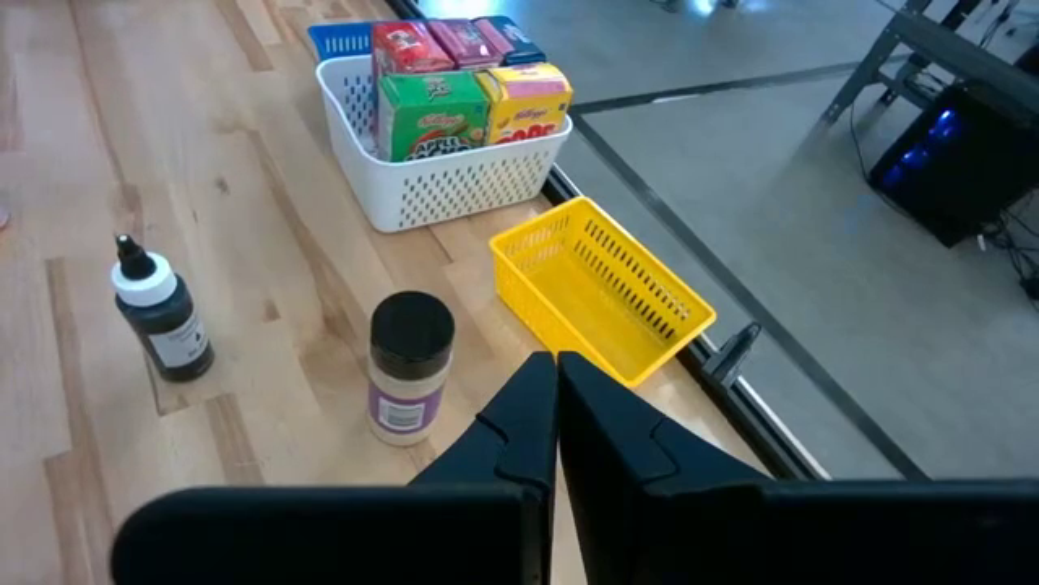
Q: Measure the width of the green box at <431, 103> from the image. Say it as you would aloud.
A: Eight centimetres
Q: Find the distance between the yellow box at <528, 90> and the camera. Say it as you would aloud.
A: Forty-one centimetres
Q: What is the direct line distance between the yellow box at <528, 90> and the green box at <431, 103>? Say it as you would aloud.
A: Eight centimetres
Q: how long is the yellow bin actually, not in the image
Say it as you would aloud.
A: Sixteen centimetres
